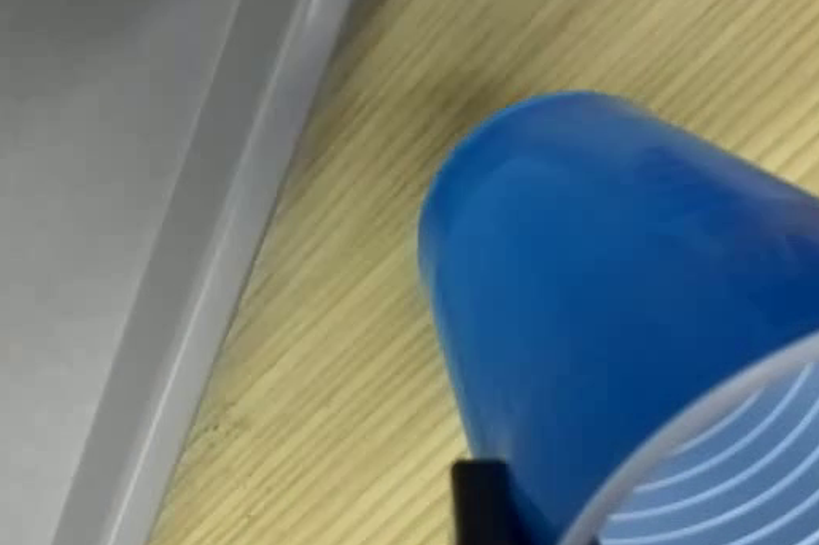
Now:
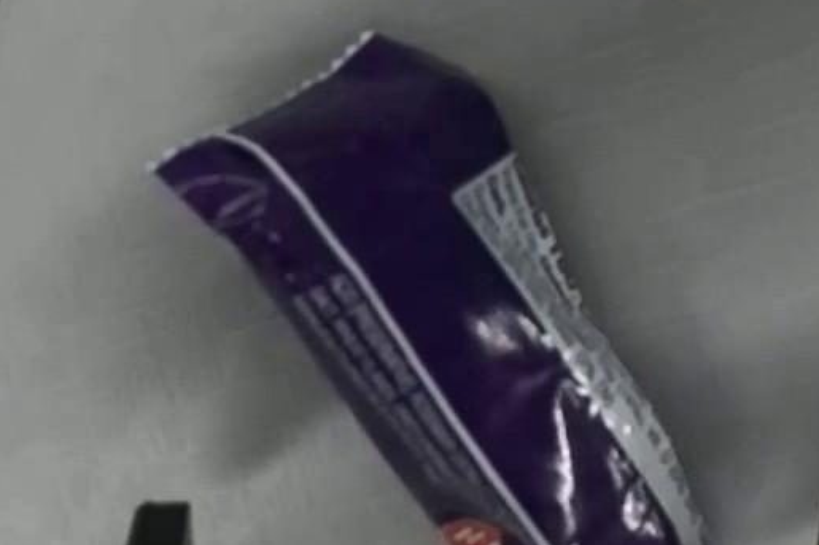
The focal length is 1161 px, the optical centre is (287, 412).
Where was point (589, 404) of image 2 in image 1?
out of view
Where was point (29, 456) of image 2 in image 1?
out of view
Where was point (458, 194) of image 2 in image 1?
out of view
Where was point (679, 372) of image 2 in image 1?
out of view
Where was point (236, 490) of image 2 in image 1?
out of view
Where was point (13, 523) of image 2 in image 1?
out of view
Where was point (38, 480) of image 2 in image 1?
out of view
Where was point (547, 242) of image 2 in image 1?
out of view
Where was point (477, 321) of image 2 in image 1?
out of view
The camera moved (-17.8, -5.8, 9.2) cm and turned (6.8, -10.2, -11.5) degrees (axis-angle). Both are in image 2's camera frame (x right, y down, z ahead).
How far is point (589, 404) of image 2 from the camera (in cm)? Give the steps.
In image 1: out of view, so can't triangulate
Estimated depth ≈ 14.9 cm
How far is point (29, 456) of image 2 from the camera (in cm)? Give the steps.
In image 1: out of view, so can't triangulate
Estimated depth ≈ 18.8 cm
